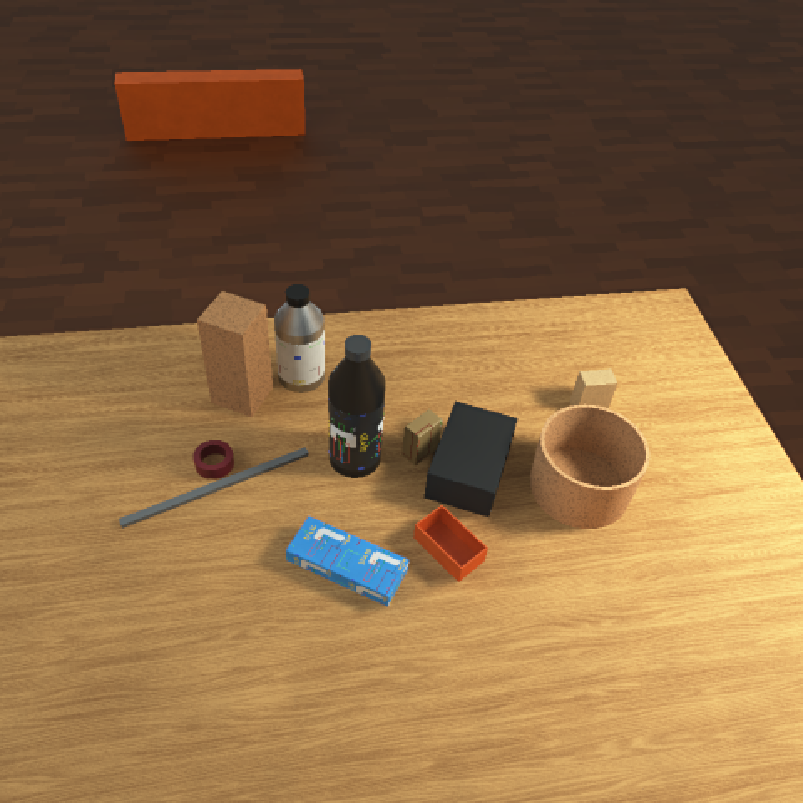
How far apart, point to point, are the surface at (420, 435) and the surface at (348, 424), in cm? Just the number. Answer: 10.1
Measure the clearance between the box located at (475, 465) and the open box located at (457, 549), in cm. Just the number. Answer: 2.2
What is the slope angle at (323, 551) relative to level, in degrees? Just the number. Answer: 0
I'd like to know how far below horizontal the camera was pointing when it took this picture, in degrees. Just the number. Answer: 48
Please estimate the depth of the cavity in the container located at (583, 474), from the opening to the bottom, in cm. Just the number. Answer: 8.1
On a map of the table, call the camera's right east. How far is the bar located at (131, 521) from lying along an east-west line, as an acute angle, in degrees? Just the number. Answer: 29
